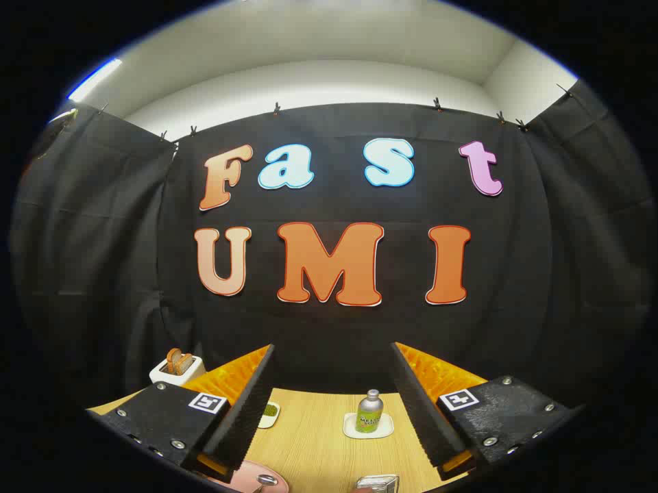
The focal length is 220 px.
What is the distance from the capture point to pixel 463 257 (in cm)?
67.0

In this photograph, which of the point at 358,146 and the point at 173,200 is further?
the point at 173,200

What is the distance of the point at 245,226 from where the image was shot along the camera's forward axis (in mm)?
807

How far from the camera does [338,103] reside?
2.624 ft

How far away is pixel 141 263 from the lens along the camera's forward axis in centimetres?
77.0

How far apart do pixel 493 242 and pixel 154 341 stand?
1.529m

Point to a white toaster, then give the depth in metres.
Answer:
[175,368], 0.426 metres

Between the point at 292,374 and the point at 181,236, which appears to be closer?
the point at 292,374

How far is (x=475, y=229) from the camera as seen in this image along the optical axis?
0.669 meters

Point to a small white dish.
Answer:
[268,413]

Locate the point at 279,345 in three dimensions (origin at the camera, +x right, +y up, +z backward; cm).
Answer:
(-18.6, -42.2, -75.0)

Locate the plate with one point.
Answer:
(245, 478)

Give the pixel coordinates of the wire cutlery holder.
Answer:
[378,483]

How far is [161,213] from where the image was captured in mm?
857

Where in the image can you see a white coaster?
(385,428)

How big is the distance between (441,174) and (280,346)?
93.5 centimetres

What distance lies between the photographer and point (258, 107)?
875 millimetres

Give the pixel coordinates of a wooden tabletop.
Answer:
(322, 446)

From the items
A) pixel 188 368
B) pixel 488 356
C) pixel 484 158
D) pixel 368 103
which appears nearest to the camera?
pixel 188 368

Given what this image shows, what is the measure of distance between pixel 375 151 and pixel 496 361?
1.072 metres

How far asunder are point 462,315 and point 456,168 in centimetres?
61.3

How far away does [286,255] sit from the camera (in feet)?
2.517

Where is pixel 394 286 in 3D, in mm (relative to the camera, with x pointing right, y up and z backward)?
(214, -149, -701)
